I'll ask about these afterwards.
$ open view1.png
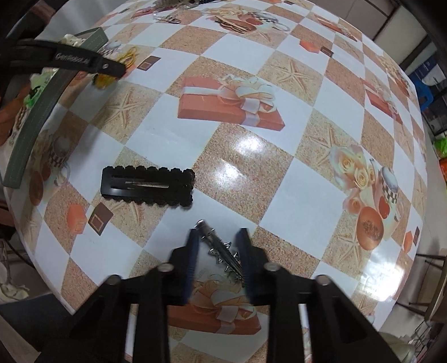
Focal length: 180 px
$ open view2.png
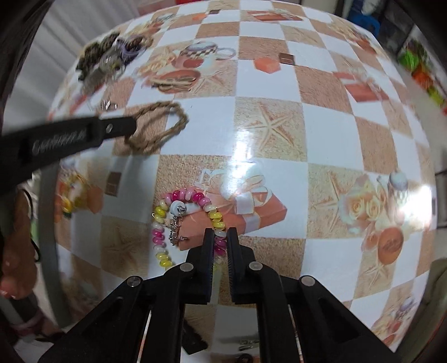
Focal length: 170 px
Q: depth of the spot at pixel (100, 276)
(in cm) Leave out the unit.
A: 14.4
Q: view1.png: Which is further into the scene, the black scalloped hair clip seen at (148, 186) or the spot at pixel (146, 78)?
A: spot at pixel (146, 78)
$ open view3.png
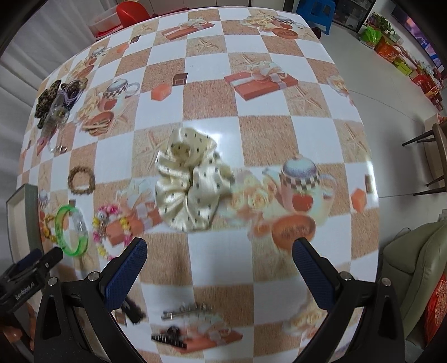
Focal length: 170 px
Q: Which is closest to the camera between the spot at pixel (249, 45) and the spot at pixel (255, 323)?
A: spot at pixel (255, 323)
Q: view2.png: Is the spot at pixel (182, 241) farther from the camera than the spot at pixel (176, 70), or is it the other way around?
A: spot at pixel (176, 70)
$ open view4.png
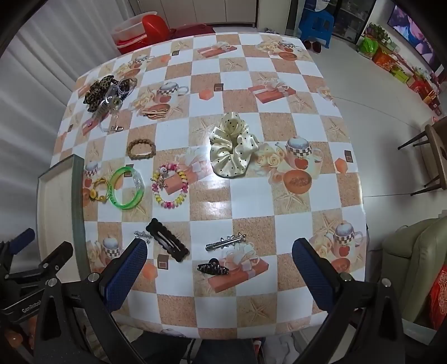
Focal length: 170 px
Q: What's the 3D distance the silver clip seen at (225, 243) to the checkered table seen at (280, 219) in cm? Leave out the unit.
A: 9.4
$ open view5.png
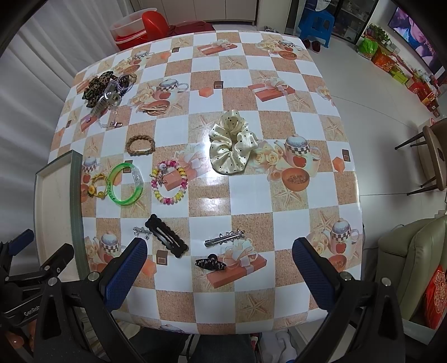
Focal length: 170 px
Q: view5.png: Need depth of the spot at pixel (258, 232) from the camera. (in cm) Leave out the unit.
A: 26.2
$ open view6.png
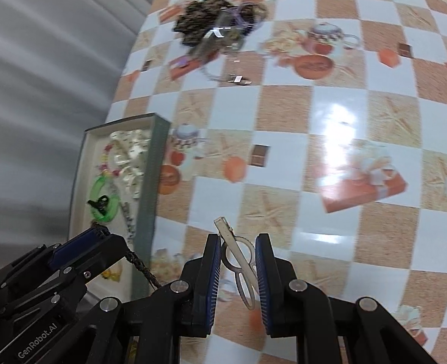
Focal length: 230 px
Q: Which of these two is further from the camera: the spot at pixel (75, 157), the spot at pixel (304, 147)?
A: spot at pixel (75, 157)
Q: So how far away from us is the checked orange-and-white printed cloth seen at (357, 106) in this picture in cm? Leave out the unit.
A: 22.3
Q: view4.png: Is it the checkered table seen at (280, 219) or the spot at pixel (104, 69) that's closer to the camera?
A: checkered table seen at (280, 219)
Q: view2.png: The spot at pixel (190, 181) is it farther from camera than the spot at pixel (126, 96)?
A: No
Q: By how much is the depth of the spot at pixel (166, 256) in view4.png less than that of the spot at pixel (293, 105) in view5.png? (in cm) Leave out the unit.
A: 4.2
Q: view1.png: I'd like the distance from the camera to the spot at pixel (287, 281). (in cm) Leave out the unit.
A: 6.5
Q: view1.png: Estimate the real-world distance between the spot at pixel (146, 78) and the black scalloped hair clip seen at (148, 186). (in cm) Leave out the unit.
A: 12.2
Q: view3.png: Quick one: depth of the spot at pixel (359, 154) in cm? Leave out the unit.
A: 17.6
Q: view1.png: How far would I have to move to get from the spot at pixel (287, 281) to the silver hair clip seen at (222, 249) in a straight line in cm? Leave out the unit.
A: 6.3
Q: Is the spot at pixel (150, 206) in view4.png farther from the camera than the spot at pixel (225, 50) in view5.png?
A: No
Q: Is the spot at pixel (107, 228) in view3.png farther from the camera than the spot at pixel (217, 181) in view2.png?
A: Yes
